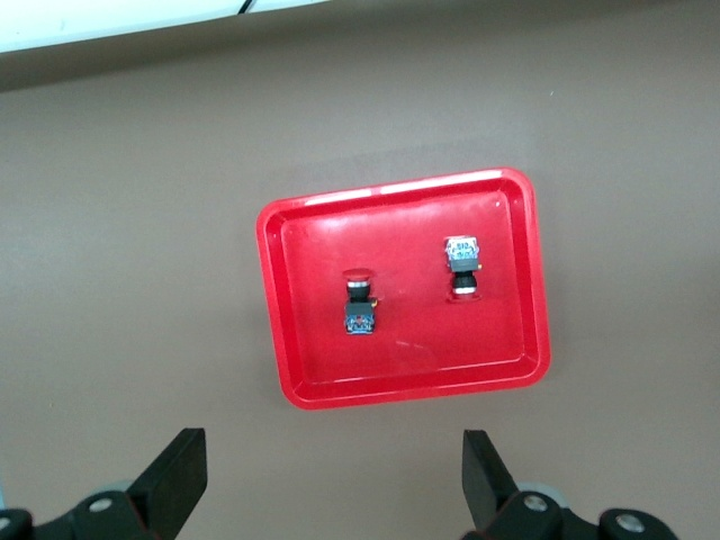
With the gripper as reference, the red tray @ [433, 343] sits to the right.
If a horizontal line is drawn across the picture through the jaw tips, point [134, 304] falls above it.
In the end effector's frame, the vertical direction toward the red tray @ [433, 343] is down.
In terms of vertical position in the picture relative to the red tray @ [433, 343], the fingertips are further down.
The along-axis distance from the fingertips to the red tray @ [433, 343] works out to 39 cm.
